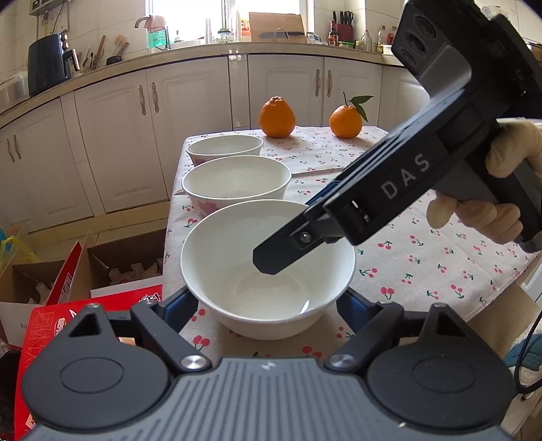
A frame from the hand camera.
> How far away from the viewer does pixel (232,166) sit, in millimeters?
approximately 295 mm
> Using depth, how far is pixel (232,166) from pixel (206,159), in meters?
approximately 0.038 m
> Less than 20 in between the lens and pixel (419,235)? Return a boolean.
true
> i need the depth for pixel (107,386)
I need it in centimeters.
approximately 4.1 cm
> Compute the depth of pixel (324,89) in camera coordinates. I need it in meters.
approximately 1.120 m
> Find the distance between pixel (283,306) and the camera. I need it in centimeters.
approximately 16.9 cm
